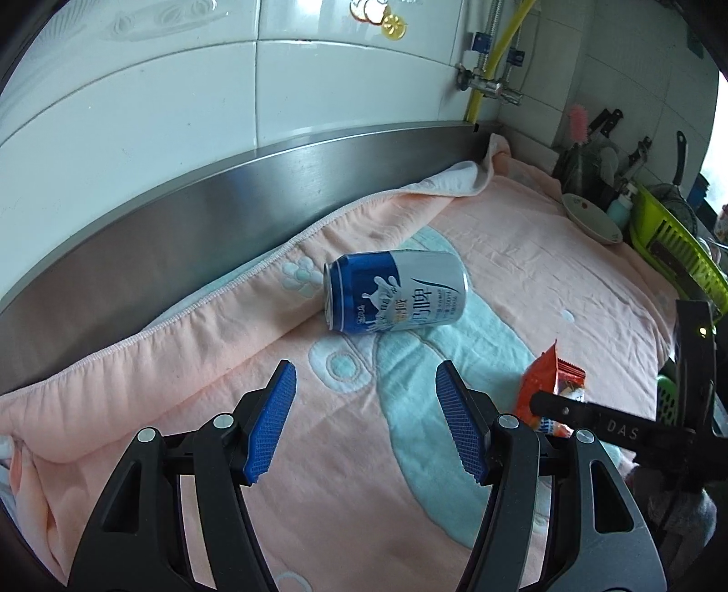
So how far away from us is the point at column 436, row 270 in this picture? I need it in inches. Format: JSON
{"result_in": 8.3}

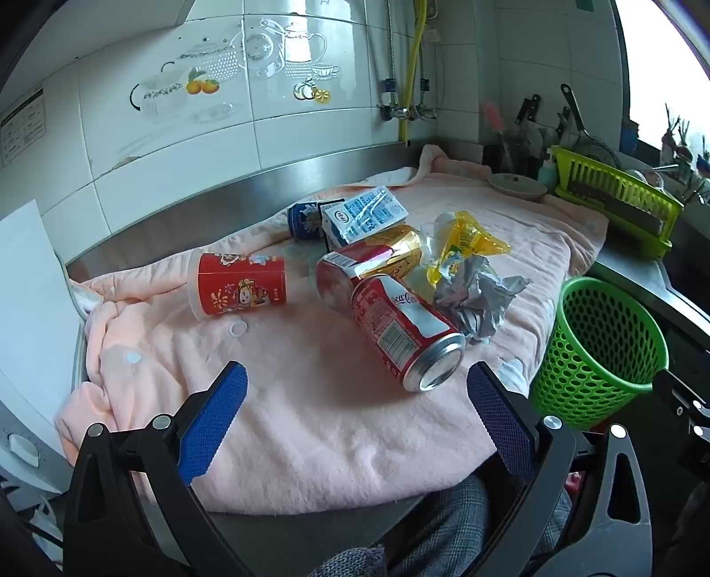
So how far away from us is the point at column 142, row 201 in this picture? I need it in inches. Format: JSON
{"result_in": 13.8}

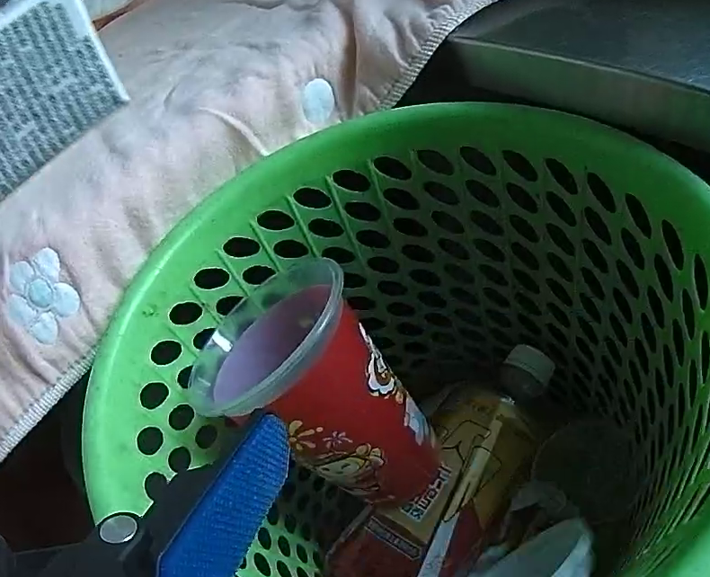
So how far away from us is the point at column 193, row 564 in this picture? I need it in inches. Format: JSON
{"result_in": 3.1}

